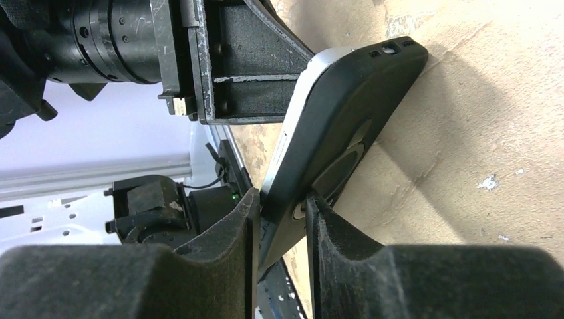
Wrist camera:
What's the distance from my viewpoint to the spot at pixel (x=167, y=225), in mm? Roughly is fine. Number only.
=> 310
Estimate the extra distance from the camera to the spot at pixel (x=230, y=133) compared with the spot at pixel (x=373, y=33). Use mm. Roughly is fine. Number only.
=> 255
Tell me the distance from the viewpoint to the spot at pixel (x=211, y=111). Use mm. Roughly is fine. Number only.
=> 149
